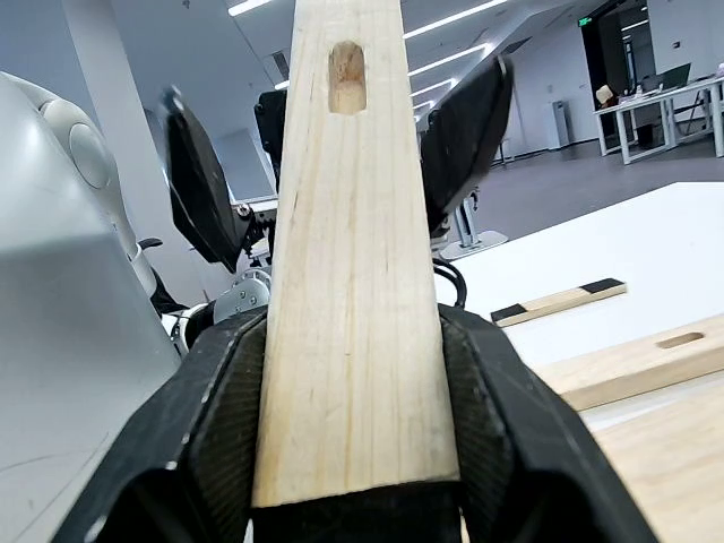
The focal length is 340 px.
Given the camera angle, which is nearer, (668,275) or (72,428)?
(72,428)

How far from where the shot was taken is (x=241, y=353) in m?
0.069

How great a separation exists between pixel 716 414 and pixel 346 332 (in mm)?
218

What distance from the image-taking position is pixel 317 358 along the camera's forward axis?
0.246 ft

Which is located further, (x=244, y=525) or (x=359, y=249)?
(x=359, y=249)

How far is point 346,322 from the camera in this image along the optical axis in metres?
0.079

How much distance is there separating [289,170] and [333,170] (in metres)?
0.013

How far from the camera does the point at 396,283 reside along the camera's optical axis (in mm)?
82

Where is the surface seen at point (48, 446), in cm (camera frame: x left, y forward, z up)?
(9.6, 10.6, -4.7)

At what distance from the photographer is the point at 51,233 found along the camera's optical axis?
0.399ft

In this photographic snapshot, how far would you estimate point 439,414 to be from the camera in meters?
0.070

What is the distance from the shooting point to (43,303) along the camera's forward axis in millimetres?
115

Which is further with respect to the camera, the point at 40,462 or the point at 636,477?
the point at 636,477

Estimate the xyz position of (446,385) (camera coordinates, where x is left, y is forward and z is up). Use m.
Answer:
(-0.019, 0.073, -0.019)

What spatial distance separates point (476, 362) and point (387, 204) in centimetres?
4.8

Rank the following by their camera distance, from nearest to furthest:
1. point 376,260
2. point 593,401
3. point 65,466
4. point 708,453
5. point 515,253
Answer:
1. point 376,260
2. point 65,466
3. point 708,453
4. point 593,401
5. point 515,253

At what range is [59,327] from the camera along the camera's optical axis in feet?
0.390

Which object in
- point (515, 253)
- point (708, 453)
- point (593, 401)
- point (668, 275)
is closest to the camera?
point (708, 453)

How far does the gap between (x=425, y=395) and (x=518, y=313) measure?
0.344m

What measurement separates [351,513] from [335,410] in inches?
0.72

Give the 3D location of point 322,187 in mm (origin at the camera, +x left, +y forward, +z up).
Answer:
(9, 94, 29)

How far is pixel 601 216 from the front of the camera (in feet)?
1.957
